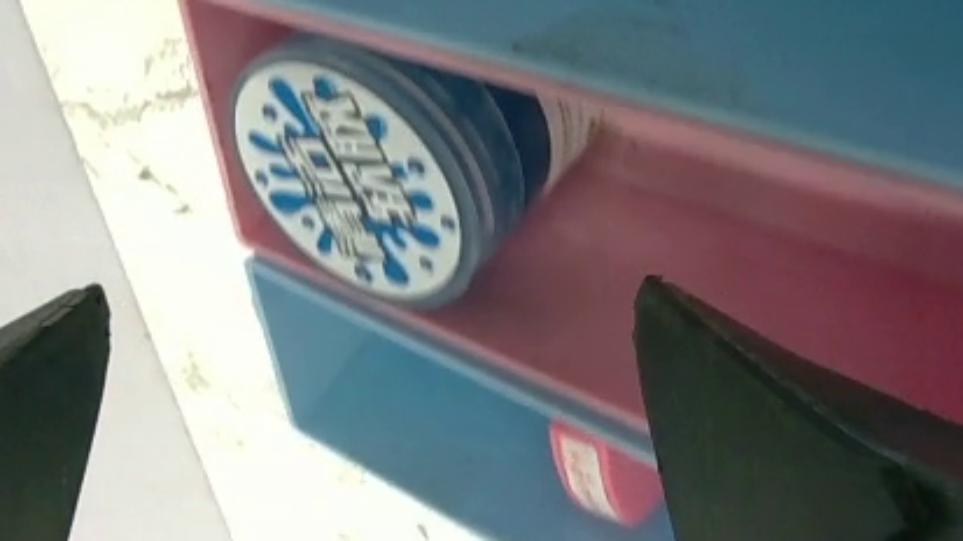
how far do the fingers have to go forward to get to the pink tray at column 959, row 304 2.5 centimeters
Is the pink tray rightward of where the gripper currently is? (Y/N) Y
